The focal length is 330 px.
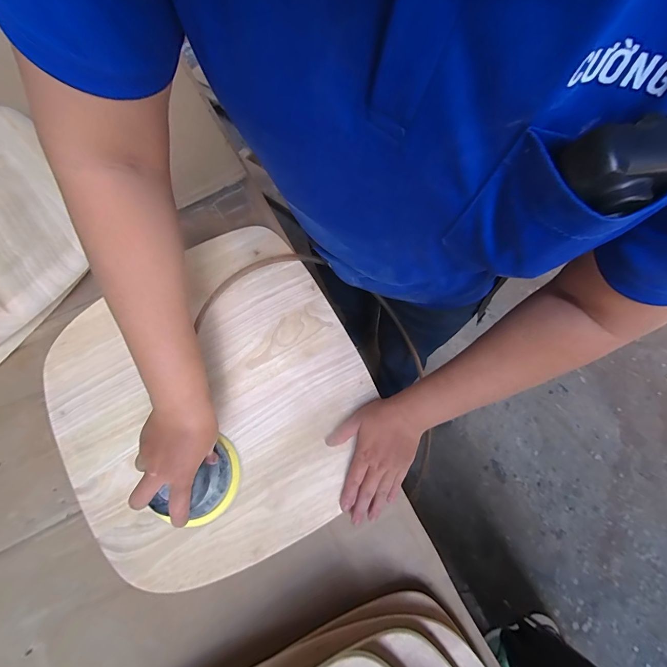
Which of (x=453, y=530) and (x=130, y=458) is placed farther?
(x=453, y=530)

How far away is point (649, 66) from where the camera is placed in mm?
132

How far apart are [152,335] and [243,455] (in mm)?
228

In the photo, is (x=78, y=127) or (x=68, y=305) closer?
(x=78, y=127)

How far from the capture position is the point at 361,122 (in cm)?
19.9

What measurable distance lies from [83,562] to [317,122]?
606mm

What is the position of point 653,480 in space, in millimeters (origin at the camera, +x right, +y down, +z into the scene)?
(1107, 508, 1160)

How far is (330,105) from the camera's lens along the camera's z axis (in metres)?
0.20

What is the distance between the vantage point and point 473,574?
1.05 metres

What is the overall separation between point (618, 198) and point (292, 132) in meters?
0.18

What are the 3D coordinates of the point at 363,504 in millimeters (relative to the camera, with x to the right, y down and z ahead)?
(39, 221, 432)

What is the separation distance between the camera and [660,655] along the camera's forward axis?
3.307ft

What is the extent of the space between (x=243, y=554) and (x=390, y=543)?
0.19 meters

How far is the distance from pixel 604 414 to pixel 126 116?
157.6 cm

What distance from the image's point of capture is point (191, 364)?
33.6 cm

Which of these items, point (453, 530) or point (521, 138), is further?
point (453, 530)

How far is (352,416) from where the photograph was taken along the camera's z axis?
1.479ft

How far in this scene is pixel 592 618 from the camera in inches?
41.10

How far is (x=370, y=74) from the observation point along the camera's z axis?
0.576ft

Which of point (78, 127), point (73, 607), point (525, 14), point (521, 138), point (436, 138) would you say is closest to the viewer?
point (525, 14)

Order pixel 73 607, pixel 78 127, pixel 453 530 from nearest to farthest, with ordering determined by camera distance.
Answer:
pixel 78 127 → pixel 73 607 → pixel 453 530

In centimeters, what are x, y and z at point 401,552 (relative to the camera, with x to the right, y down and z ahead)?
(9.1, 29.5, 45.0)

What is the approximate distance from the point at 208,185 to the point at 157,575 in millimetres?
587
